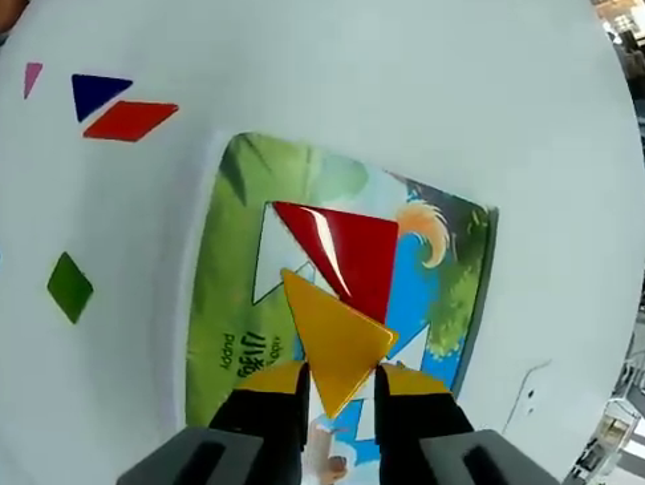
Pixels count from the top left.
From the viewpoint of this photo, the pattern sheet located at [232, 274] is 116 millimetres away.
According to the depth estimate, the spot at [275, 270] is 121 millimetres from the camera.
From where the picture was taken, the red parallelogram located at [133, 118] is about 119 millimetres away.
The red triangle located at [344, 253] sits 128 millimetres from the camera.
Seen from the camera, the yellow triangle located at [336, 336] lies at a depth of 120 millimetres.
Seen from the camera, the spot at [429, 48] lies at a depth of 155 millimetres.
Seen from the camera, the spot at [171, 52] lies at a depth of 120 millimetres.
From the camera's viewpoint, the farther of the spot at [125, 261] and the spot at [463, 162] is the spot at [463, 162].
